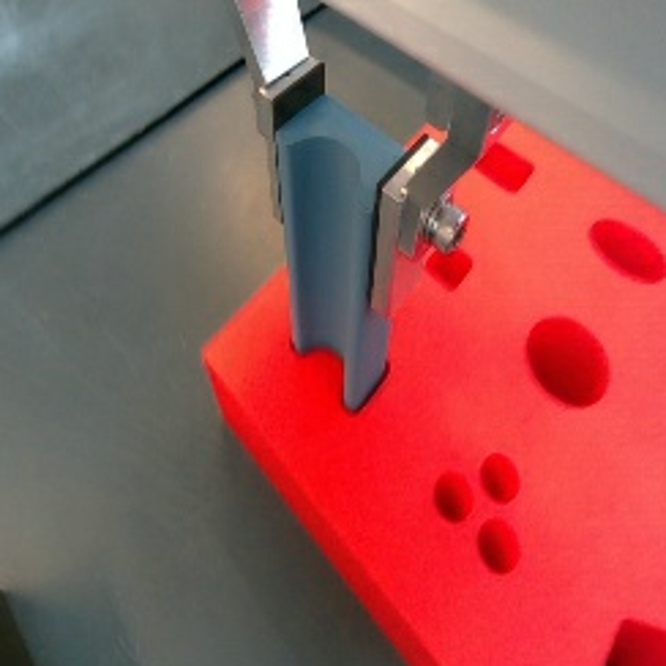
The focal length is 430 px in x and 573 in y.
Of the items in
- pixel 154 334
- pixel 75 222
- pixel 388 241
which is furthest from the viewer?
pixel 75 222

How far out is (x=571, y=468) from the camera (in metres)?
0.17

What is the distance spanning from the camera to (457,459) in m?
0.17

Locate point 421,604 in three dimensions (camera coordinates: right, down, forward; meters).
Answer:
(0.031, 0.070, 0.147)

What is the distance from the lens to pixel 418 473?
0.17 meters

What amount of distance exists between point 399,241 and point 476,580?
0.315 feet

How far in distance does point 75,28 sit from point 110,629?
0.999 ft

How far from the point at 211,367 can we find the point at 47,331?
0.441 ft

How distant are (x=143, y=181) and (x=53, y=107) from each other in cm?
7.3

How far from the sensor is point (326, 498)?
162 mm

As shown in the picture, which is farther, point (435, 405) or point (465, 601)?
point (435, 405)

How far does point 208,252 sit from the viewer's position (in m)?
0.28

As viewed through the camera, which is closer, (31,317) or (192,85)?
(31,317)

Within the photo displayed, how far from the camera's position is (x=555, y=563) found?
15.4 cm

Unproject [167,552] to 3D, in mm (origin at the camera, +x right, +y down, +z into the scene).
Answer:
(-78, 78, 198)

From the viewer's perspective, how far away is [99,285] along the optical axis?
0.868 feet

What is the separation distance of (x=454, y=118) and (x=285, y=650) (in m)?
0.17

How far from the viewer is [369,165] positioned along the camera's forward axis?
0.12 m

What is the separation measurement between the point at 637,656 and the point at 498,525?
0.208 feet

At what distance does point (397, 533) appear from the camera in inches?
6.19

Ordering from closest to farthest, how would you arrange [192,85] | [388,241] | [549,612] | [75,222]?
[388,241] → [549,612] → [75,222] → [192,85]

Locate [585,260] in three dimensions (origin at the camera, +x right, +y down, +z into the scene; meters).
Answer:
(0.126, -0.027, 0.215)

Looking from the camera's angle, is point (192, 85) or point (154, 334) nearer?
point (154, 334)
